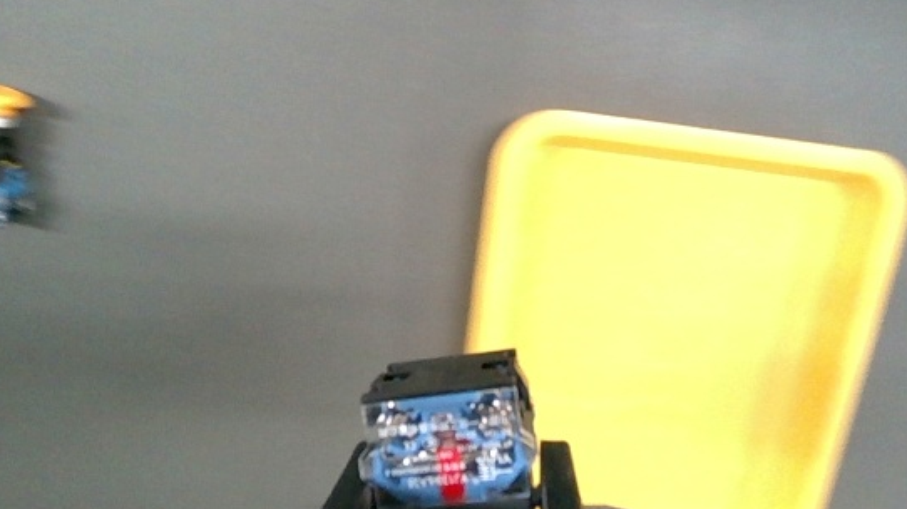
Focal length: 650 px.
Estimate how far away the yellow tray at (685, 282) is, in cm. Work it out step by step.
Actual span ≈ 27.1 cm
Opposite edges: (473, 290), (865, 369)
Apparent span = √((865 − 473)² + (369 − 290)²) = 400 px
Depth = focal length × actual span / apparent span = 650 × 27.1 / 400 = 44.0 cm
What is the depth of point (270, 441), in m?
0.453
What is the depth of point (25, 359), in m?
0.426
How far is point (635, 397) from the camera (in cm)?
46.0
